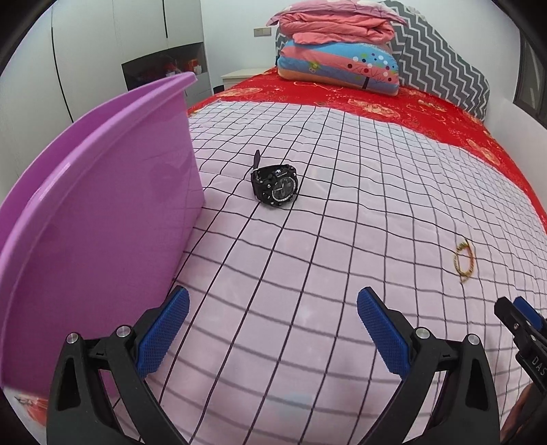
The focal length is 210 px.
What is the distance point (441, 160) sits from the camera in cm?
40.4

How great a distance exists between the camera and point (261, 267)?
23.2cm

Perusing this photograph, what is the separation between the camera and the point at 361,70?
70.1 centimetres

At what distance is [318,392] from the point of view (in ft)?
0.486

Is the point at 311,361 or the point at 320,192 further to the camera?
the point at 320,192

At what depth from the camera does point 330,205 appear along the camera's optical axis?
0.295 meters

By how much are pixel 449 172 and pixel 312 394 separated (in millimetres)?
545

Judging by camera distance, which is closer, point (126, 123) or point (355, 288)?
point (126, 123)

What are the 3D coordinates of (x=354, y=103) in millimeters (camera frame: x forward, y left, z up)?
(667, -314, 489)

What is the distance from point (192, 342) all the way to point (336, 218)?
23.3 cm

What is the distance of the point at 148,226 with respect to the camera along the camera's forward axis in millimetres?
165

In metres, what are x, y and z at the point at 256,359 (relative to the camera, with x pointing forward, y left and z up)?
(0.169, 0.016, -0.123)

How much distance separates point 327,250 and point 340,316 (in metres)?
0.083

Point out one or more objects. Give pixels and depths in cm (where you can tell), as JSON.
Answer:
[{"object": "grey zigzag pillow", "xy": [441, 58]}, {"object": "gold braided bracelet", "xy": [464, 262]}, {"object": "black wristwatch", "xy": [276, 187], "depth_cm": 27.9}, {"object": "purple plastic tub", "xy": [102, 213], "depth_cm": 10.5}, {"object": "red sheet", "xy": [409, 106], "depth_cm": 74.1}]

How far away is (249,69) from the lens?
61.28 inches

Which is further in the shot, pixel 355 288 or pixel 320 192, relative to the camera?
pixel 320 192

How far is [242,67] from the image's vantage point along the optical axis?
63.27 inches

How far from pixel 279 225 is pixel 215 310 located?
13.4 centimetres
